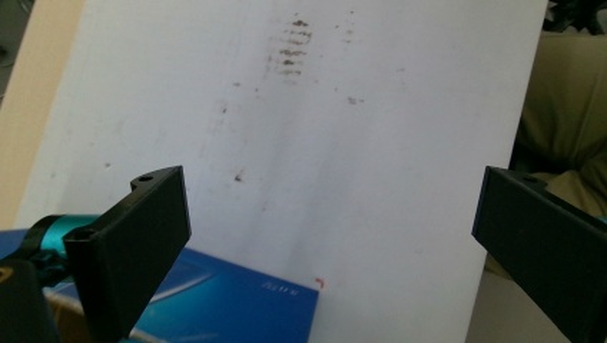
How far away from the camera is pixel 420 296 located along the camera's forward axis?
0.298m

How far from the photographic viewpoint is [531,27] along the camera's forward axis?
309mm

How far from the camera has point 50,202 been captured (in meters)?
0.355

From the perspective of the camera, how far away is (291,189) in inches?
12.70

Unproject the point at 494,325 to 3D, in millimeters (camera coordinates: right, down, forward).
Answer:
(364, 294, 588)

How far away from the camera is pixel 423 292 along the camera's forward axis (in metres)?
0.298

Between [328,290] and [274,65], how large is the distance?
0.798ft

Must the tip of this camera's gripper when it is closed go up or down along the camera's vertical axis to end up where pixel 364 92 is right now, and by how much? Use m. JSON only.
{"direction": "up", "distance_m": 0.090}

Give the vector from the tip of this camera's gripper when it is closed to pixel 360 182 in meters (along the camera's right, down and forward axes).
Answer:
(0.047, 0.003, 0.202)

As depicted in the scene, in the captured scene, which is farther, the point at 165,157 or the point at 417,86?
the point at 165,157

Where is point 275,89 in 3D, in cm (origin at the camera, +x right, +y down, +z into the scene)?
(-3.0, -8.9, 33.4)

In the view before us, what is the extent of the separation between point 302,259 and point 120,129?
251 mm

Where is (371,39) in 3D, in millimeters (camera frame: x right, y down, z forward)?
(72, -140, 327)

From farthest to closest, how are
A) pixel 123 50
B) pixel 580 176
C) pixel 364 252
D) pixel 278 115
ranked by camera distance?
pixel 580 176 → pixel 123 50 → pixel 278 115 → pixel 364 252

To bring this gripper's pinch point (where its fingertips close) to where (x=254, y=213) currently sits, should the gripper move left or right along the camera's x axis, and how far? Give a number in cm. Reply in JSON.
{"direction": "left", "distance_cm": 6.1}

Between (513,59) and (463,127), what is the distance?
86 millimetres

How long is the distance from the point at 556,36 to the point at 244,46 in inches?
17.22

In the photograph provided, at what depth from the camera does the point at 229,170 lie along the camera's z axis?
332mm

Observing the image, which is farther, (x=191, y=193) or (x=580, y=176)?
(x=580, y=176)

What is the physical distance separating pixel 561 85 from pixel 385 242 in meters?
0.344

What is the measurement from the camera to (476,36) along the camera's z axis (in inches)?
12.40

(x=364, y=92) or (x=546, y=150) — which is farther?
(x=546, y=150)

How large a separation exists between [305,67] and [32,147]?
1.145 feet

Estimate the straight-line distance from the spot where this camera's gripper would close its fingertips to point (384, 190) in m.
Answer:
0.211

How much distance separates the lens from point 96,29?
367mm

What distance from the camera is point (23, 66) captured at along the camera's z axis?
394mm

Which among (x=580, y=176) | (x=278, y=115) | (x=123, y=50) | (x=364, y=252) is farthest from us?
(x=580, y=176)
